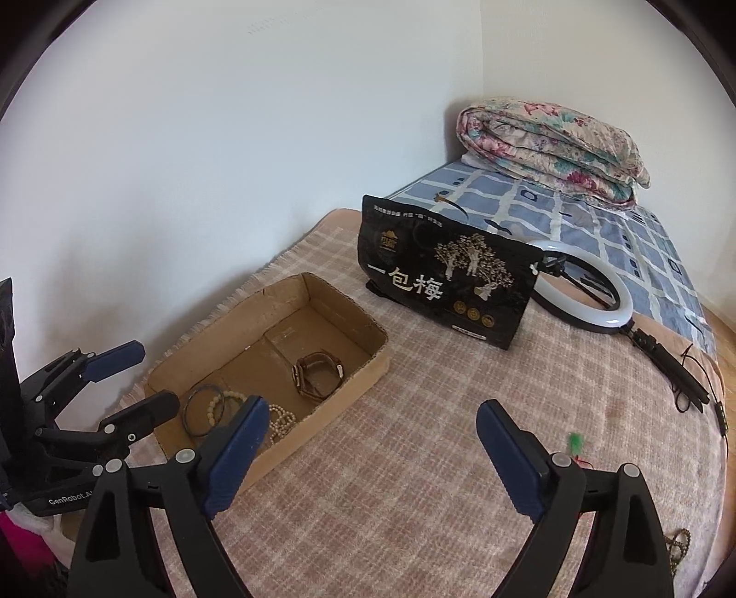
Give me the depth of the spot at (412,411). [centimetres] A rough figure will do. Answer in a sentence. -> Measured from the camera, the spot at (412,411) is 29 centimetres away.
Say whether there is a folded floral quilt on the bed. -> Yes, there is.
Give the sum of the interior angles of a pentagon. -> 540 degrees
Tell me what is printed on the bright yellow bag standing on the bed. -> The bag is actually black, and it has Chinese characters and pictures of trees printed on it.
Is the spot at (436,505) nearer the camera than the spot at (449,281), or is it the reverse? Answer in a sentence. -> Measured from the camera, the closer of the spot at (436,505) and the spot at (449,281) is the spot at (436,505).
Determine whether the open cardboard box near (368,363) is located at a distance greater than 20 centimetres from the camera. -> Yes.
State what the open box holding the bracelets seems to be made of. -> Cardboard
